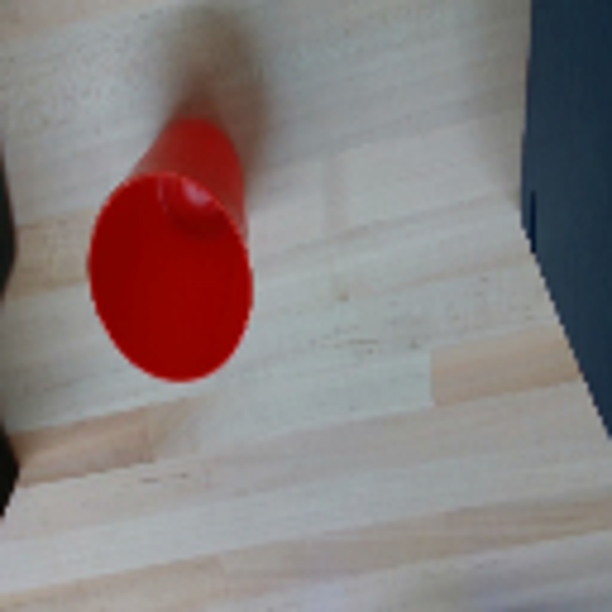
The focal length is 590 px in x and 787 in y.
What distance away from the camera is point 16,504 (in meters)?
0.390

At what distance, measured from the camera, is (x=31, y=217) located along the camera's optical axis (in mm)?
322

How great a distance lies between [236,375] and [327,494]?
90mm

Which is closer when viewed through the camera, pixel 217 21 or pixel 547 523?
pixel 217 21

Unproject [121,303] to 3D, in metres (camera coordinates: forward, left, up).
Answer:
(0.264, 0.082, 0.000)

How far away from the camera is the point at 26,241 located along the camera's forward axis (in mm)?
327

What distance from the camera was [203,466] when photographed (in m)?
0.382

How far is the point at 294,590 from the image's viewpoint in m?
0.422

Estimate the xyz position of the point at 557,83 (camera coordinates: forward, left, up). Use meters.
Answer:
(0.244, -0.102, 0.068)

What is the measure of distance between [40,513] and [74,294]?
0.129 m

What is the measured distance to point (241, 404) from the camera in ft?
1.204

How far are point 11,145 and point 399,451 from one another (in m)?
0.260

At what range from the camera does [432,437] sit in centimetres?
37.6

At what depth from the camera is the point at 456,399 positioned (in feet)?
1.202

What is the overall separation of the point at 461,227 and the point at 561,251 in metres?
0.085

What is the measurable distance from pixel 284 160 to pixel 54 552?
260mm

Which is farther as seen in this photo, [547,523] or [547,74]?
[547,523]

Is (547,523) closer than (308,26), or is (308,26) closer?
(308,26)

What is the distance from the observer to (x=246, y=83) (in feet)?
0.986

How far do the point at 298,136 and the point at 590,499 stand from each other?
0.863 ft

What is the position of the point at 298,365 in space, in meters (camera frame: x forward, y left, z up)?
(0.358, 0.005, -0.028)
